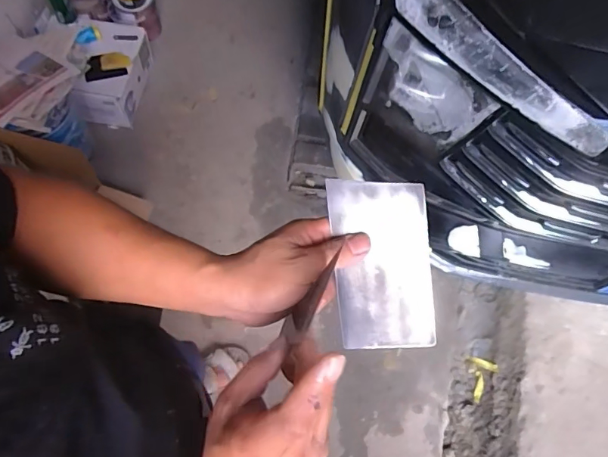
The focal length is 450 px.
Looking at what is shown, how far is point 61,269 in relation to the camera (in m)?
0.359

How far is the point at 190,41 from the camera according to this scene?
5.904 ft

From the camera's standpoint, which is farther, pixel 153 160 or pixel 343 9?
pixel 153 160

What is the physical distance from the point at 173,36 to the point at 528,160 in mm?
1542

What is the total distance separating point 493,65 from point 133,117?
130.3cm

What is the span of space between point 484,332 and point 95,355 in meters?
1.554

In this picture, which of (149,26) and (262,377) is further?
(149,26)

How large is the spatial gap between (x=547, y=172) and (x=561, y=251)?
26.6 centimetres

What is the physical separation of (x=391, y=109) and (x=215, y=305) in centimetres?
70.1

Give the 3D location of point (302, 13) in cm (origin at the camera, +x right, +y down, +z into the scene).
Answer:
(-0.7, -82.7, 173.0)

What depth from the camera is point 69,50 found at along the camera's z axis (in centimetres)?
133.9

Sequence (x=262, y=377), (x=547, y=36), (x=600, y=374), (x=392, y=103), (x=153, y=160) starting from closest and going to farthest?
(x=262, y=377) < (x=547, y=36) < (x=392, y=103) < (x=600, y=374) < (x=153, y=160)

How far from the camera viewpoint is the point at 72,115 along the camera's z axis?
1332 mm

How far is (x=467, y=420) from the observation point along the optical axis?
59.43 inches

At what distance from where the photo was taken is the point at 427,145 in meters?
0.928

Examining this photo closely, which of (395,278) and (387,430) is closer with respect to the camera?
(395,278)

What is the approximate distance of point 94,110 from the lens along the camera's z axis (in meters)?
1.525

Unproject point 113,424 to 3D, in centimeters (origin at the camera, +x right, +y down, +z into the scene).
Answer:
(-12.5, 12.9, 29.5)

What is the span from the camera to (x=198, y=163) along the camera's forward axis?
160.5 centimetres

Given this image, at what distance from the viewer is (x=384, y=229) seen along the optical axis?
34.4cm

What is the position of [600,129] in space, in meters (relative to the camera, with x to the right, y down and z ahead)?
(0.440, -0.148, 0.666)

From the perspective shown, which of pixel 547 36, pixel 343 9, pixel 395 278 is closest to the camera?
pixel 395 278

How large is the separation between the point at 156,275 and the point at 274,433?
0.526 ft
